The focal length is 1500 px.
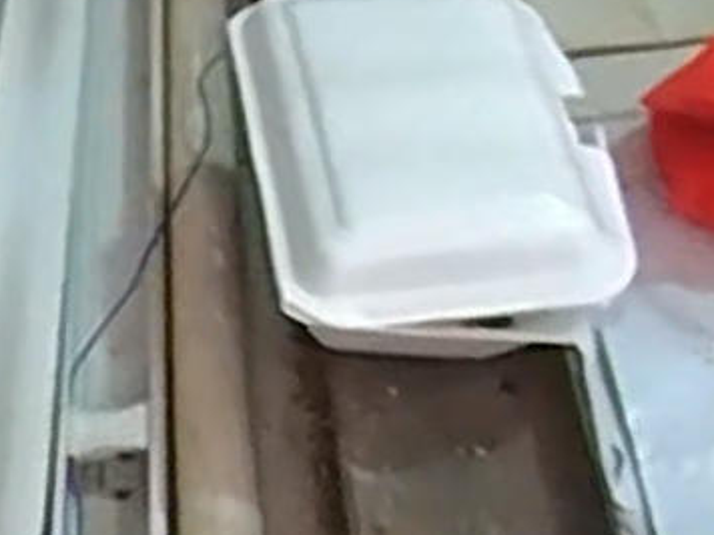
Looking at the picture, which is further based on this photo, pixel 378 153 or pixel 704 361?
pixel 704 361

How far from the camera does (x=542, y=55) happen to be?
609 mm

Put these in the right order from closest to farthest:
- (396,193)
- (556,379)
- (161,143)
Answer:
(396,193) → (556,379) → (161,143)

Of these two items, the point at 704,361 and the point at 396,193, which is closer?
the point at 396,193

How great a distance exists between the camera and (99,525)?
1.966 ft

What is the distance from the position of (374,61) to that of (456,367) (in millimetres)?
126

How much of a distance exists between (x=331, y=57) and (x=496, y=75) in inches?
2.57

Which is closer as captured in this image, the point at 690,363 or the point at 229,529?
the point at 229,529

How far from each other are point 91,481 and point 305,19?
206 mm

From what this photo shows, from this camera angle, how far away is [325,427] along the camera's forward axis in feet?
2.011

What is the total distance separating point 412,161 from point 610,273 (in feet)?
0.271

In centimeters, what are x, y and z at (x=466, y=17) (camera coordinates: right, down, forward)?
(4.4, -10.1, 60.5)

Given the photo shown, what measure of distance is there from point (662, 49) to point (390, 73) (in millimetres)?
242

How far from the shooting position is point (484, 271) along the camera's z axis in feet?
1.703

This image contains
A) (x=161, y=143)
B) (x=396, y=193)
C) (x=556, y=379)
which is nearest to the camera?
(x=396, y=193)

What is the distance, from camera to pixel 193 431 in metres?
0.576

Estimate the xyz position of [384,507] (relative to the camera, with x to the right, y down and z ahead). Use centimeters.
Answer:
(1.0, 8.9, 54.8)

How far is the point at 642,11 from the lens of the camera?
818 millimetres

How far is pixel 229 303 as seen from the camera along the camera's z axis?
0.641m

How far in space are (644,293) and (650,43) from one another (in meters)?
0.195

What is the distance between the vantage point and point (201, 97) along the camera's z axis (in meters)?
0.708

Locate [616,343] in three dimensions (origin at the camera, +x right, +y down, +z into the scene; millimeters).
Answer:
(108, 32, 618)

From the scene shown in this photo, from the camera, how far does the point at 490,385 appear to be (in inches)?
23.38
